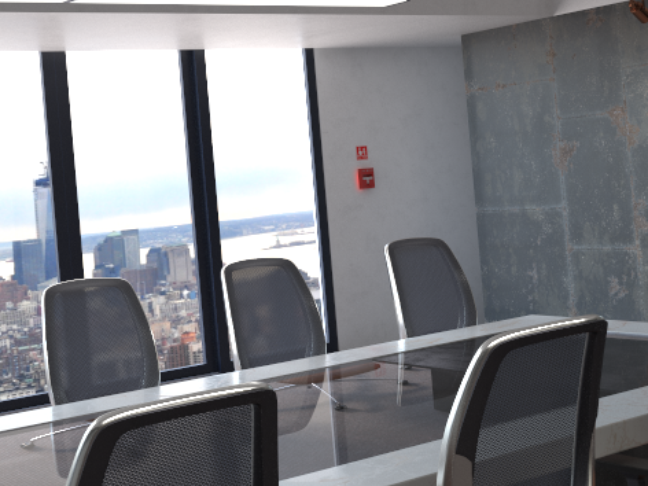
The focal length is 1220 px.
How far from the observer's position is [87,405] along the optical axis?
4.52 metres

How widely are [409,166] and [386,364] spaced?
579cm

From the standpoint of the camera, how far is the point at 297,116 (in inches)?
391

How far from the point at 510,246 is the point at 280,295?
14.3ft

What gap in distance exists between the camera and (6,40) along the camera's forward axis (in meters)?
7.66

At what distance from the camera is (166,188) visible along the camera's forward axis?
927 centimetres

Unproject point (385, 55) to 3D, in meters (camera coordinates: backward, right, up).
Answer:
(-10.42, 0.53, 1.61)

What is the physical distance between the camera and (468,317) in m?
6.15

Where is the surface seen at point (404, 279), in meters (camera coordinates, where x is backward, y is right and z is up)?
(-5.98, 0.39, -0.18)

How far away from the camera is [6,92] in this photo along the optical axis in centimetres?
851

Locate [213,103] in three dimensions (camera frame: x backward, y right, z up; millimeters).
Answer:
(-9445, -864, 1089)

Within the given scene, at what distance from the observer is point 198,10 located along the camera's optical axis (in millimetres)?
7188

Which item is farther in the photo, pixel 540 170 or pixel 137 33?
pixel 540 170

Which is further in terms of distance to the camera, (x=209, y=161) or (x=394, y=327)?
(x=394, y=327)

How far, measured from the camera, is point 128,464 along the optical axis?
89.1 inches

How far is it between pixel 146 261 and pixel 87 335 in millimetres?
4122

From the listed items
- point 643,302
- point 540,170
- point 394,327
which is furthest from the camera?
point 394,327

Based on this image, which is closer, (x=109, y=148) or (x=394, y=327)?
(x=109, y=148)

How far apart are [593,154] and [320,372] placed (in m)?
4.56

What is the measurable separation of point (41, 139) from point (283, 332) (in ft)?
12.6

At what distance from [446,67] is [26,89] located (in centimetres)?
395

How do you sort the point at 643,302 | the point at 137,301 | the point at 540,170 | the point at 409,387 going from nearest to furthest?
the point at 409,387, the point at 137,301, the point at 643,302, the point at 540,170

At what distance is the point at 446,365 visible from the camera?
478 centimetres
